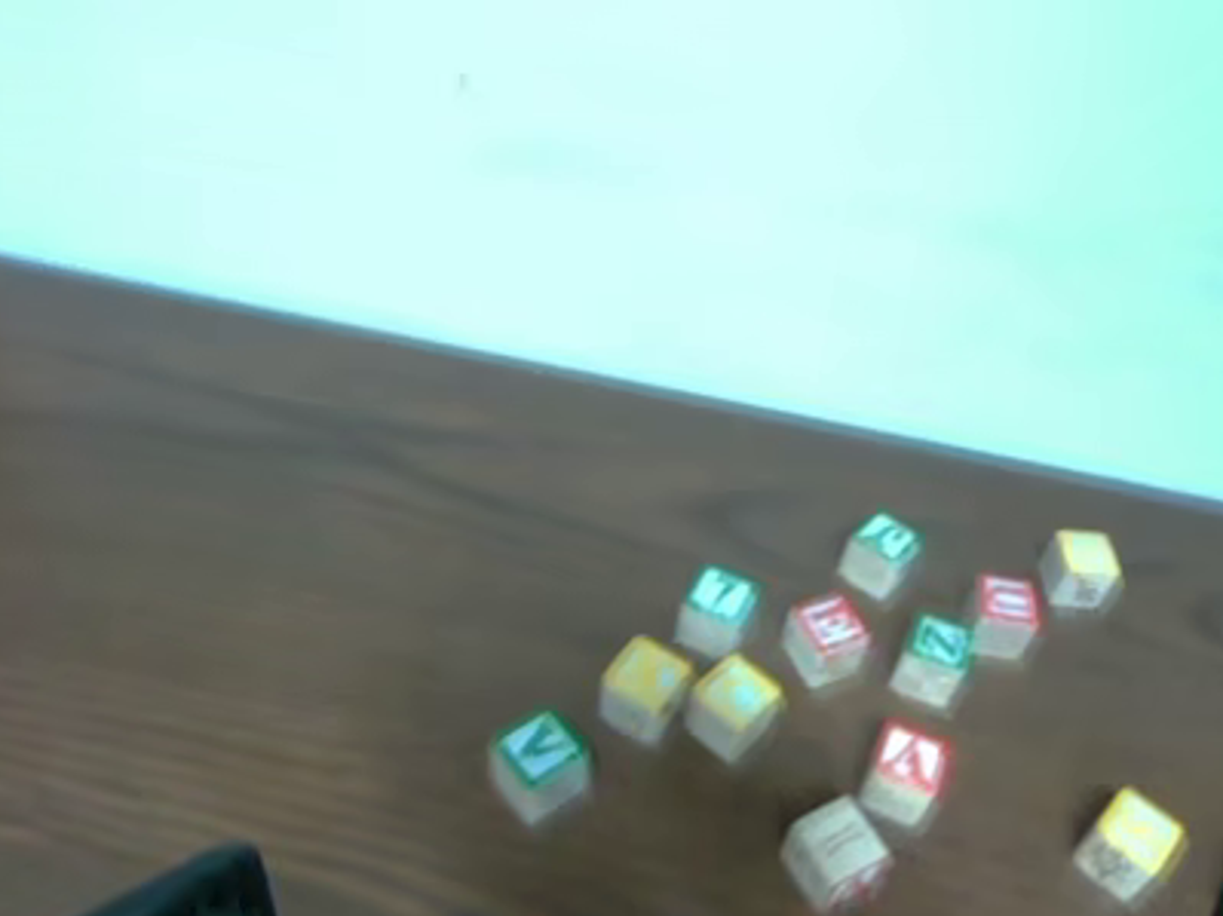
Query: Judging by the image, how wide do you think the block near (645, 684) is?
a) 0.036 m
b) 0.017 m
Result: a)
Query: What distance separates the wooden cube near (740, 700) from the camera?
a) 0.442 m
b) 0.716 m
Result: a)
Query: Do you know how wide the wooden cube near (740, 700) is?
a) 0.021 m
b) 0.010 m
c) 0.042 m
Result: c)
